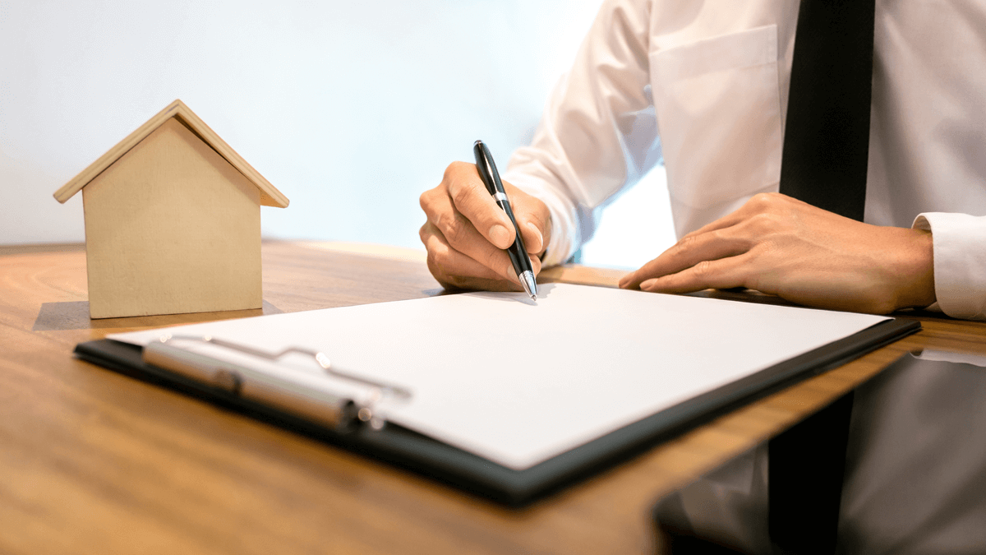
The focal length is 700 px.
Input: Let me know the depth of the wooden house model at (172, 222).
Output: About 38.8 centimeters
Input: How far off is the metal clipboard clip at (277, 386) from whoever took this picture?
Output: About 21.7 centimeters
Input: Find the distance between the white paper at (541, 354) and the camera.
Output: About 28.2 centimeters
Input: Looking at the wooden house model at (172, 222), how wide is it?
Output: About 11.7 centimeters
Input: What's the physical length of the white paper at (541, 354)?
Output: About 31.7 centimeters
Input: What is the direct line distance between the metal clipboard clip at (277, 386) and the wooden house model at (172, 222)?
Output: About 21.3 centimeters
